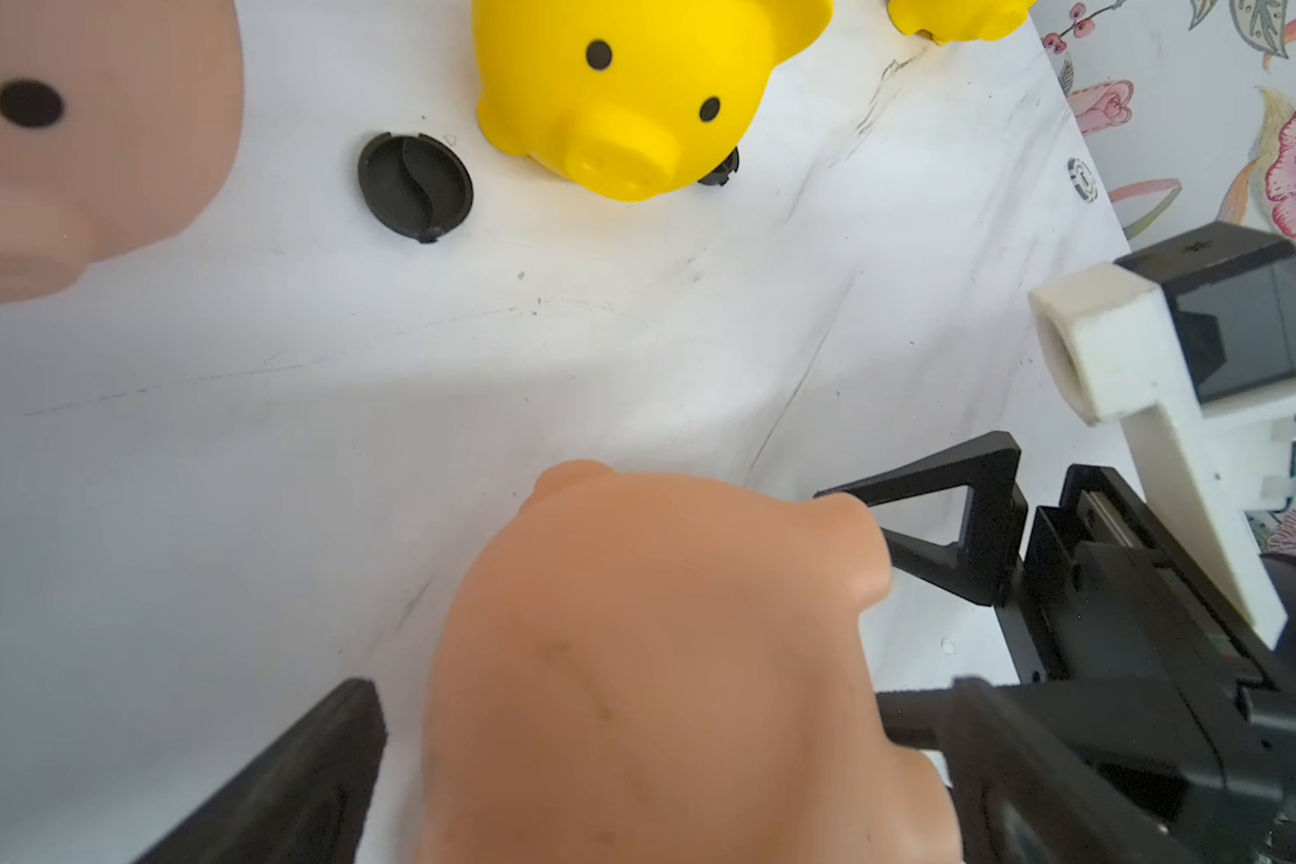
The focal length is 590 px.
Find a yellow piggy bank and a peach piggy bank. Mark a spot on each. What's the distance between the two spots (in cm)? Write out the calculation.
Yellow piggy bank: at (641, 3), depth: about 15.5 cm
Peach piggy bank: at (40, 51), depth: about 8.9 cm
Offset across the image: about 10.0 cm
Depth offset = 15.5 - 8.9 = 6.6 cm
Straight-line distance = sqrt(offset across the image^2 + depth offset^2) = sqrt(10.0^2 + 6.6^2) = 12.0 cm
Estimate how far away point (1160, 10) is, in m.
0.560
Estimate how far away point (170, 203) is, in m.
0.121
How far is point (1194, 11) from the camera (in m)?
0.541
